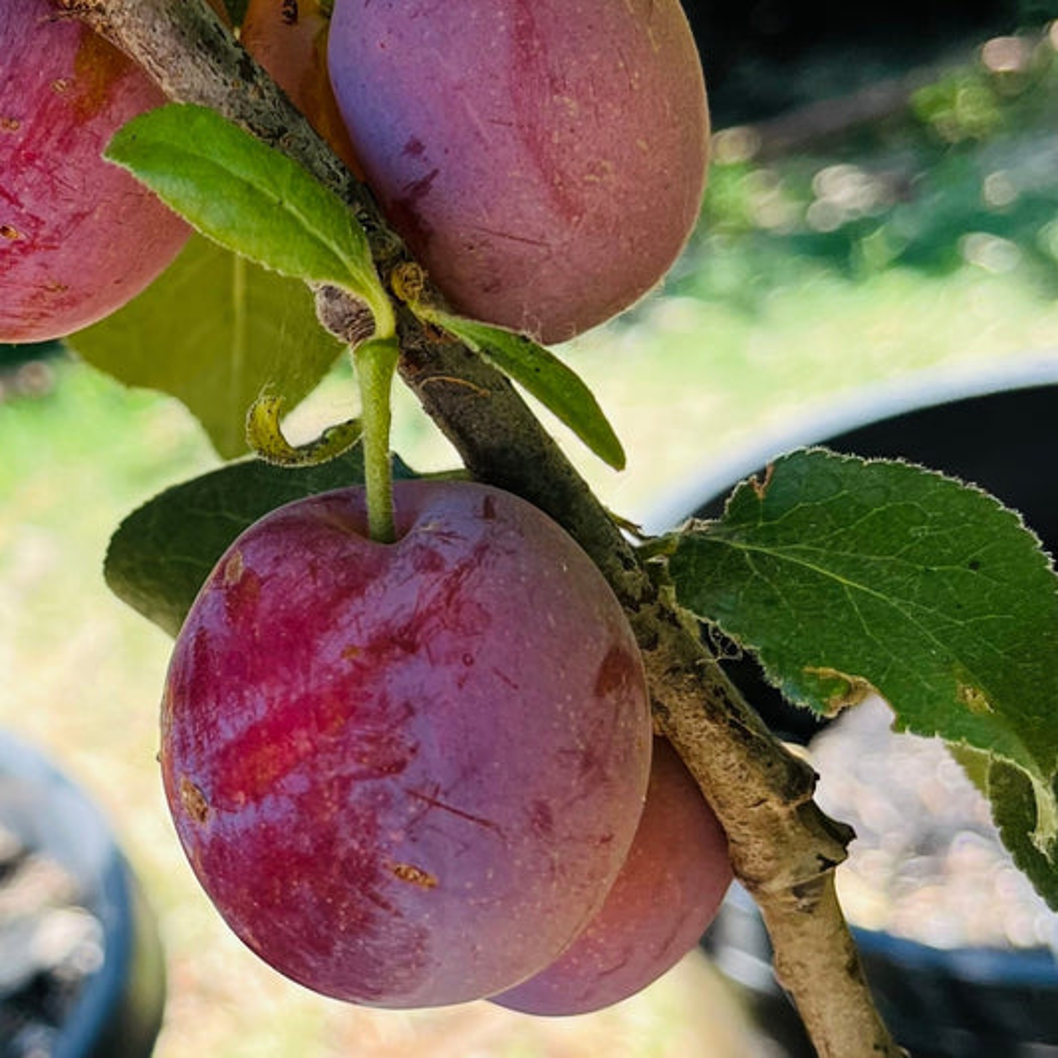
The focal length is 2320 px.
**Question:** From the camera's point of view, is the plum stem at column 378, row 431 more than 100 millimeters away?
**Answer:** yes

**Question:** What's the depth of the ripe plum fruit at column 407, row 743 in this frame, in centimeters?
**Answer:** It's roughly 21.1 centimeters from the lens.

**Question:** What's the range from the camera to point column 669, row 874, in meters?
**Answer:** Estimated at 0.264 meters.

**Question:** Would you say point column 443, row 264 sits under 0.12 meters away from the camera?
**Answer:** no

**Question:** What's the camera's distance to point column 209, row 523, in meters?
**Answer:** 0.292 meters.

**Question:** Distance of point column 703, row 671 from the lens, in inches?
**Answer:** Estimated at 9.9 inches.

